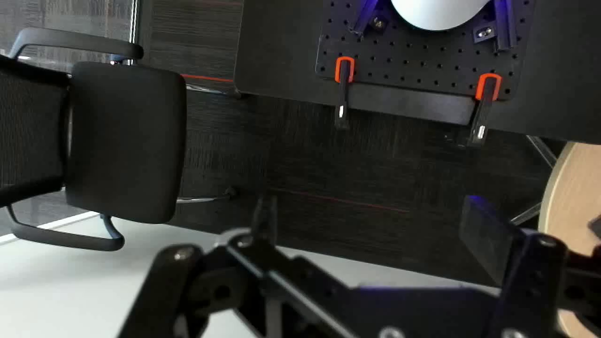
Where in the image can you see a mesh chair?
[124,141]

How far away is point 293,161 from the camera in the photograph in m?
1.462

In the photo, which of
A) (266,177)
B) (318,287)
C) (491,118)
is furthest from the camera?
(266,177)

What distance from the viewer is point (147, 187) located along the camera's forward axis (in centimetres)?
106.1

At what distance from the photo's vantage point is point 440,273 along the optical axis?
1373mm

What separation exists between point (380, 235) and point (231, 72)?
93.4 centimetres

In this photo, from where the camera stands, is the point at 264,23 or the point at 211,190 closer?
the point at 264,23

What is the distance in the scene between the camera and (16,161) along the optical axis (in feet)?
3.002

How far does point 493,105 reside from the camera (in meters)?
0.532

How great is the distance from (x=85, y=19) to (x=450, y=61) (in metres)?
1.722

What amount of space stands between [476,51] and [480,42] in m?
0.013

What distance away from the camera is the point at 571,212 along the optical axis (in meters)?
0.627

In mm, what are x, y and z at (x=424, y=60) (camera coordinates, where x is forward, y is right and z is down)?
(539, 190, -172)

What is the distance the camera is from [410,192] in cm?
137.8

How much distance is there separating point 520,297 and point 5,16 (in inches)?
91.46

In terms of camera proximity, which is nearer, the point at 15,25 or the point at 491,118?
the point at 491,118

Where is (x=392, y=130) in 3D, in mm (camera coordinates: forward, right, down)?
(1374, 359, -160)

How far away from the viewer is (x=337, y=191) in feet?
4.701
